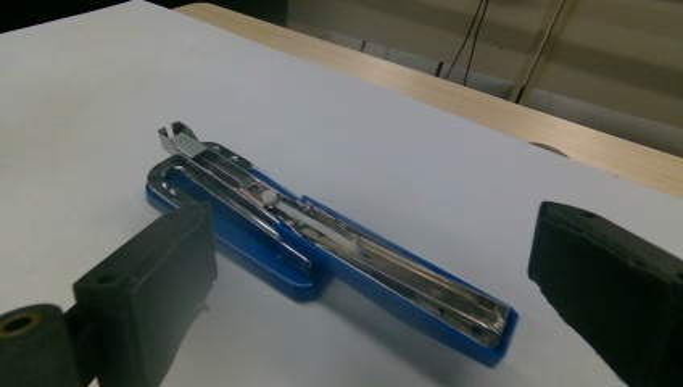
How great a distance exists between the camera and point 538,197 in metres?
0.239

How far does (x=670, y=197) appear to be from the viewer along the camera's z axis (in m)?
0.247

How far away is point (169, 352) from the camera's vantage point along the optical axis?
0.067m

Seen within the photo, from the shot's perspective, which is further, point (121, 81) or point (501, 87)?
point (501, 87)

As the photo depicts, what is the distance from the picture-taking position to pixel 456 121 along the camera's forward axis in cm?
30.1

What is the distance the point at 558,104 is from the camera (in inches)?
49.82

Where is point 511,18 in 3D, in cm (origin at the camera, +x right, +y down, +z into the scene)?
(57.9, -59.1, 118.0)

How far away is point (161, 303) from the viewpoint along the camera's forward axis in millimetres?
65

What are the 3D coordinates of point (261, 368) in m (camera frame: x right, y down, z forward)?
(-0.035, 0.077, 0.153)

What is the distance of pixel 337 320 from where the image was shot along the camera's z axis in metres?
0.171

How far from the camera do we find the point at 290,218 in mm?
175

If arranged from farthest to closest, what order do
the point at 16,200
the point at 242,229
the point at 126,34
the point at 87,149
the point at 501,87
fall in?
the point at 501,87 > the point at 126,34 > the point at 87,149 > the point at 16,200 > the point at 242,229

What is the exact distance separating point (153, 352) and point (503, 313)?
0.121m

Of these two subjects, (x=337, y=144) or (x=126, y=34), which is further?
(x=126, y=34)

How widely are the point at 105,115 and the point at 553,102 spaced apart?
55.40 inches

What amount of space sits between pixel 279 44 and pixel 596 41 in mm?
1151

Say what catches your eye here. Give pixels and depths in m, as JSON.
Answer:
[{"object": "stapler", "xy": [322, 242], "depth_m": 0.165}]

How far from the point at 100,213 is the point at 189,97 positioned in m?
0.138
